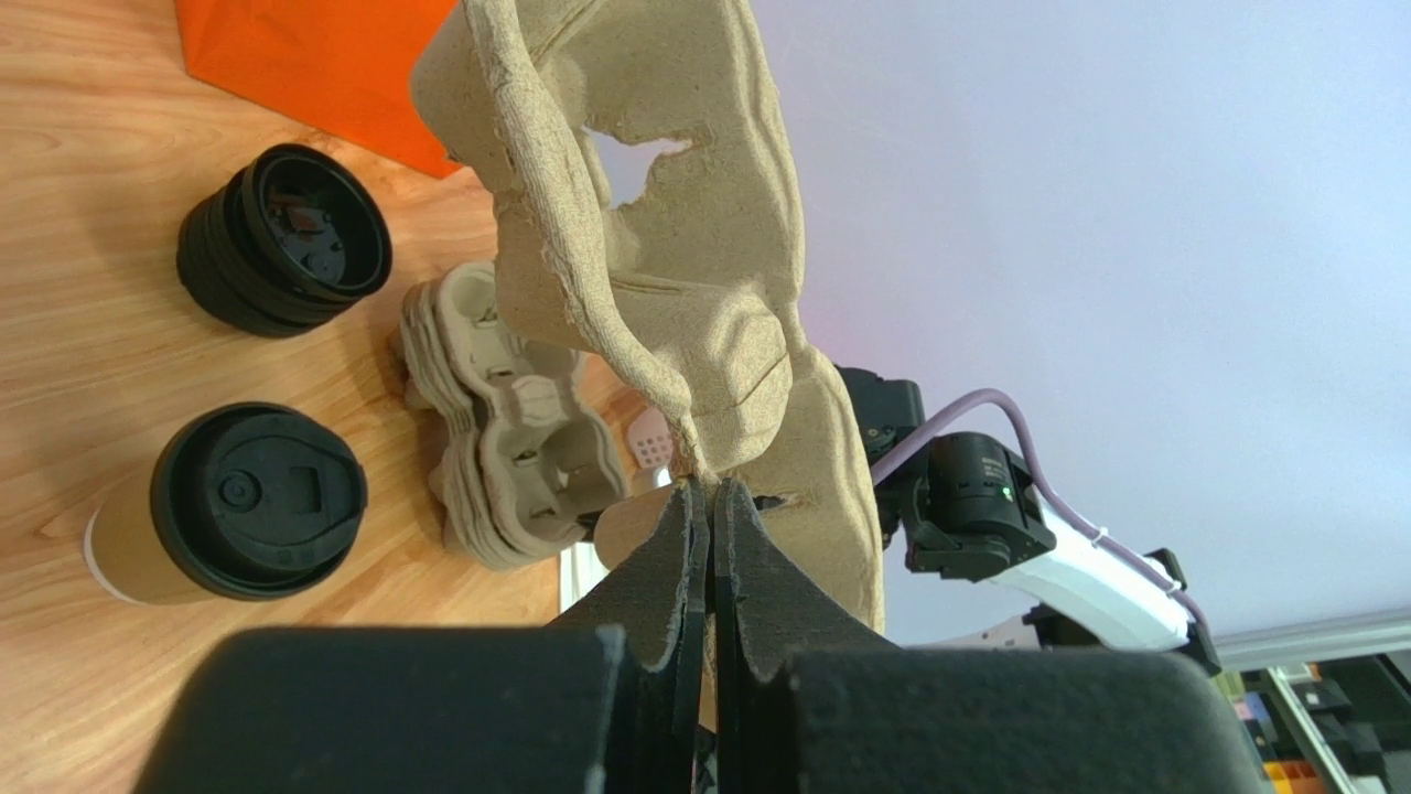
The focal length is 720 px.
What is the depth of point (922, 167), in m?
0.80
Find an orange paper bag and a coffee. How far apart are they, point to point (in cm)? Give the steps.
Orange paper bag: pixel (311, 56), depth: about 45.9 cm
Coffee: pixel (233, 519), depth: about 28.9 cm
Offset in the image plane: about 28.0 cm
Depth offset = 45.9 - 28.9 = 17.0 cm
Distance = sqrt(offset in the image plane^2 + depth offset^2) = sqrt(28.0^2 + 17.0^2) = 32.8 cm
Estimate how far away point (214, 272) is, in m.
0.38
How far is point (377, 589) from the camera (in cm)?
45.5
